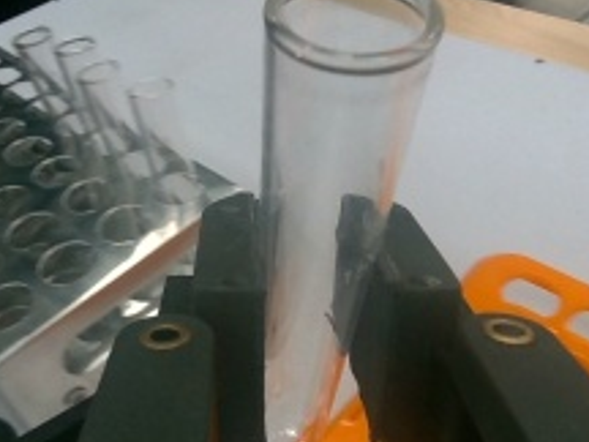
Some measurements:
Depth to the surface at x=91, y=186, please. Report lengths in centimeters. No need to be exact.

22

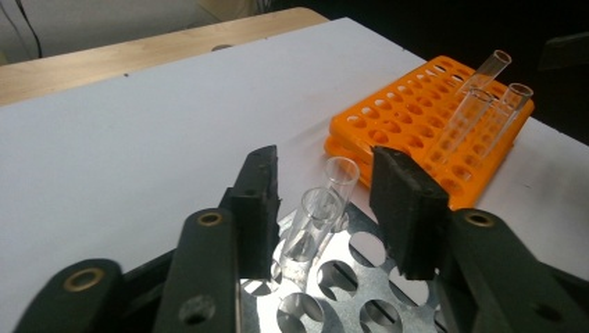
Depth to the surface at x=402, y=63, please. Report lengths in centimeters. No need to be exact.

46

